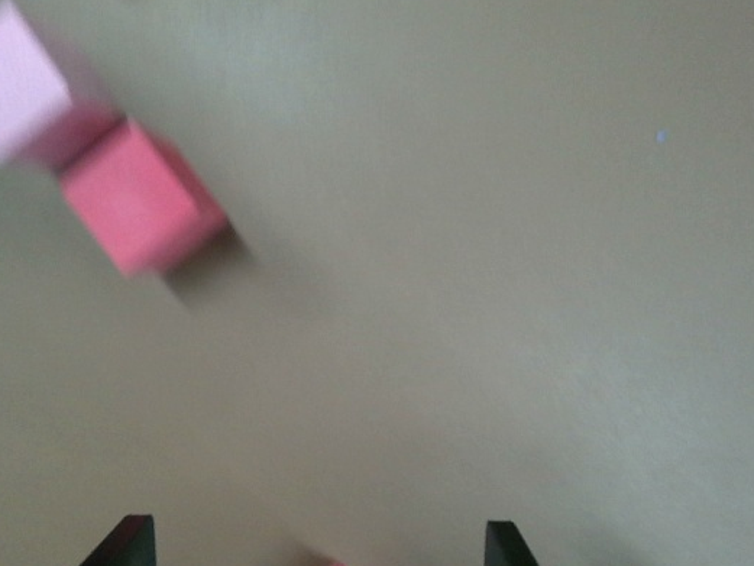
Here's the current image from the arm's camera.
> If you slide a sheet of paper up over the printed photo from its bottom edge, which of the loose red block at (142, 199) or the pink block at (13, 83) gets hidden first?
The loose red block
> If the image were mirrored left-to-right, which side would the loose red block at (142, 199) be on relative to the pink block at (13, 83), right or left?
Left
> For the quickest grab of the pink block at (13, 83), should the gripper parked at the right or left edge of the picture be used?
Left
